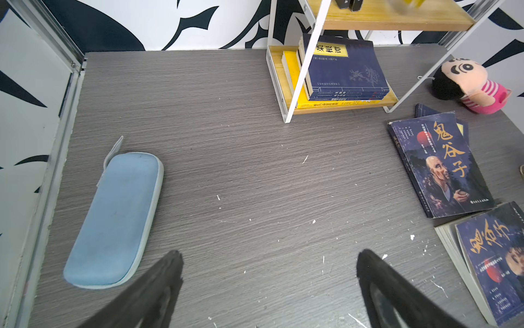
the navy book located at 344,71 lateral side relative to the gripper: right
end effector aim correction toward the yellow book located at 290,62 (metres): 0.055 right; 0.080 up
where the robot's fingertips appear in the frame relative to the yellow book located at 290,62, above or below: below
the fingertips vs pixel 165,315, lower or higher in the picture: higher
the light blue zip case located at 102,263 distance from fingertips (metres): 0.264
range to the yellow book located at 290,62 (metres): 0.422
